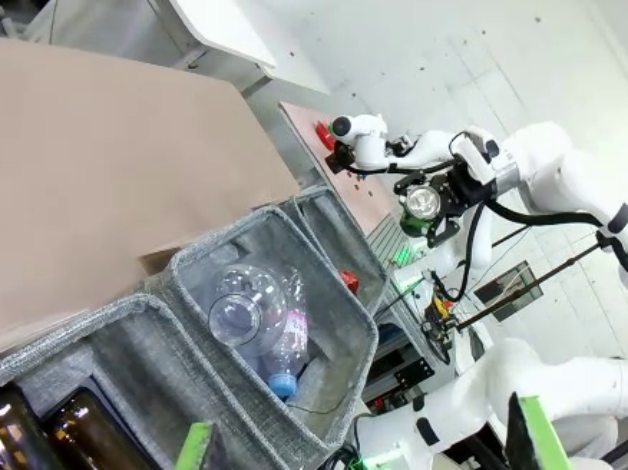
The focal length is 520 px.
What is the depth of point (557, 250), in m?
3.15
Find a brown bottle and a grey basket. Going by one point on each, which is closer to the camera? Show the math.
Brown bottle: at (2, 437), depth: about 23.0 cm
Grey basket: at (333, 325), depth: about 69.8 cm
Depths: 23.0 < 69.8
Answer: brown bottle
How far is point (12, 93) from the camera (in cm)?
42.6
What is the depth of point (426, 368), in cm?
212.9
